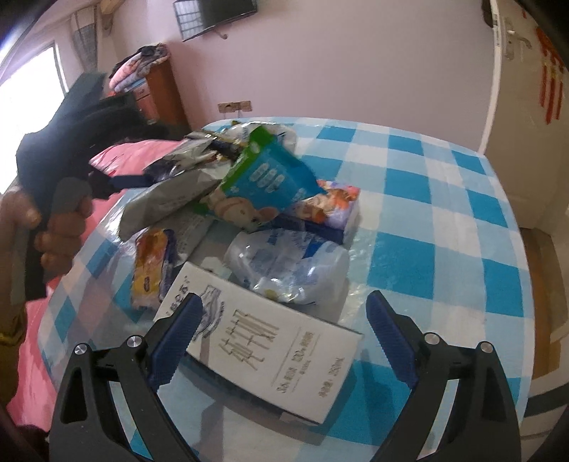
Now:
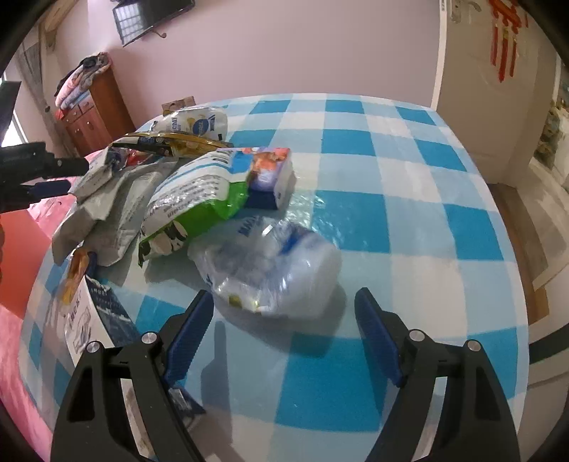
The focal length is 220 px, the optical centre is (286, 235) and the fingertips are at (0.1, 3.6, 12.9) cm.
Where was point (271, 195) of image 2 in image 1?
[341, 232]
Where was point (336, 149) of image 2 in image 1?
[397, 191]
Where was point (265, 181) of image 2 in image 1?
[338, 219]
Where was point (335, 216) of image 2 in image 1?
[390, 259]
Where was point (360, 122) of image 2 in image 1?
[420, 165]
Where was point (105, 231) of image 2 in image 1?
[172, 222]
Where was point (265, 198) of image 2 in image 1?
[335, 234]
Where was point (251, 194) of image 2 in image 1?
[323, 228]
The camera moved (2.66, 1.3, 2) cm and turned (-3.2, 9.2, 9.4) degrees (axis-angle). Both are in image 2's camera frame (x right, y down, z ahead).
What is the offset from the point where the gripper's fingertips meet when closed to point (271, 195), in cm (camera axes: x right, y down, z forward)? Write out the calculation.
Match in image 1: (341, 232)
Lens distortion: small
With the camera's turn undone = (341, 232) rotated by (3.2, -9.2, -9.4) degrees = (303, 214)
Disparity in x = 303 - 271 = 32 px
Pixels from centre = 303 - 286 = 17 px
Depth = (focal length * move right - pixels from centre * move ahead) / disparity = (220 * 2.66 - 17 * 2) / 32 = (585.2 - 34) / 32 = 551.2 / 32 = 17.2 cm
Right of the camera = (x - centre x) * depth / focal length = (271 - 286) * 17.2 / 220 = -1.2 cm
Down from the camera = (y - centre y) * depth / focal length = (195 - 235) * 17.2 / 220 = -3.1 cm
From the fingertips = (right, down, depth) - fingertips = (-1.2, -3.1, 17.2) - (0.1, 3.6, 12.9) = (-1.3, -6.7, 4.3) cm
Would the fingertips close on that exact spot? no
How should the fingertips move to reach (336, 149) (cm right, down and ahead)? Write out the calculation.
Match in image 1: (397, 191)
Lens distortion: noticeable, but triangulation still works here
With the camera's turn undone = (397, 191) rotated by (3.2, -9.2, -9.4) degrees = (348, 167)
Disparity in y = 167 - 149 = 18 px
Pixels from centre = 167 - 235 = -68 px
Depth = (focal length * move down - pixels from centre * move ahead) / disparity = (220 * 1.3 - (-68) * 2) / 18 = (286 - (-136)) / 18 = 422 / 18 = 23.4 cm
Right of the camera ~ 5.8 cm
Down from the camera ~ -9.9 cm
From the fingertips = (right, down, depth) - fingertips = (5.8, -9.9, 23.4) - (0.1, 3.6, 12.9) = (5.7, -13.5, 10.5) cm
Would the fingertips close on that exact spot? no
